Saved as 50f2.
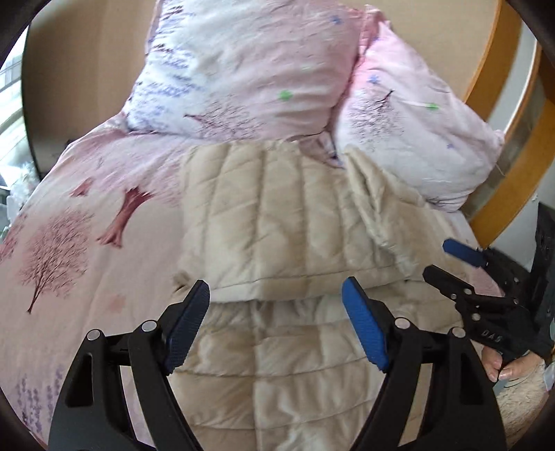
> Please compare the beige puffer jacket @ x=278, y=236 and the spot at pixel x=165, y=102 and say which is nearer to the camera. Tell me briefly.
The beige puffer jacket @ x=278, y=236 is the nearer one.
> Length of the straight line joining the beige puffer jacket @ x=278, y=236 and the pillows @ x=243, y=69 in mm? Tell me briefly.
roughly 276 millimeters
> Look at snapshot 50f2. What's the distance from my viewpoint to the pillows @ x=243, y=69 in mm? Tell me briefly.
Maybe 268 millimeters.
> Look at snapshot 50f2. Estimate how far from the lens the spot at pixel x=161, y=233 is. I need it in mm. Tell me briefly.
Somewhere near 199 millimeters.
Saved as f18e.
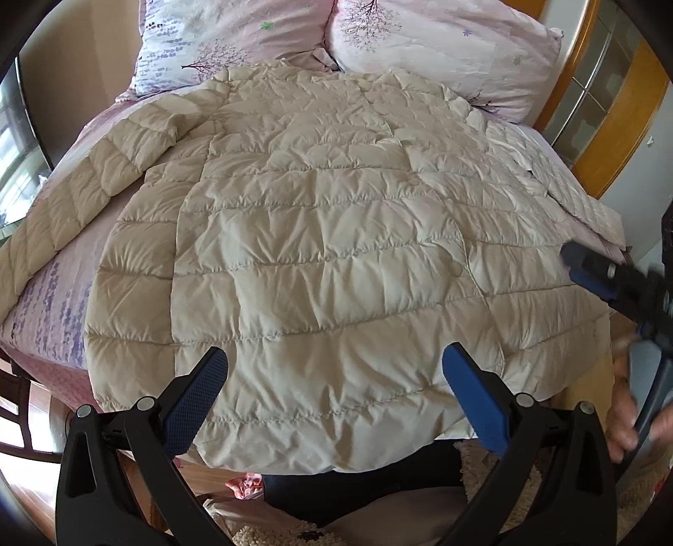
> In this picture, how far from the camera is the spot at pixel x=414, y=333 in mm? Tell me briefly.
132 millimeters.
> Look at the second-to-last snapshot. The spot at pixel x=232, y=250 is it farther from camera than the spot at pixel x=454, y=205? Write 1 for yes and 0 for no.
0
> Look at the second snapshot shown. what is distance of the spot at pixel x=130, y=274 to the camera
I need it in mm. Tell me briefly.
128 millimeters or so.
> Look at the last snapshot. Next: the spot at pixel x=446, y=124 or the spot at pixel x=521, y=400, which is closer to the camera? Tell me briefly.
the spot at pixel x=521, y=400
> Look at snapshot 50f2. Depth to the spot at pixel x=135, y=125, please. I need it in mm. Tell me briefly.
295 millimeters from the camera.
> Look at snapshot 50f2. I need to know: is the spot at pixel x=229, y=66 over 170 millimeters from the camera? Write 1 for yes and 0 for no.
1
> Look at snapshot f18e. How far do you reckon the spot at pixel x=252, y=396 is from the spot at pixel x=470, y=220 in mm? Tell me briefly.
It comes to 191 millimeters.
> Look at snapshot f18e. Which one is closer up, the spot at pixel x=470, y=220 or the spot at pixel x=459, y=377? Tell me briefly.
the spot at pixel x=459, y=377
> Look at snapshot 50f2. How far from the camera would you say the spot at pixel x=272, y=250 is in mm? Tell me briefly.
164 millimeters from the camera.
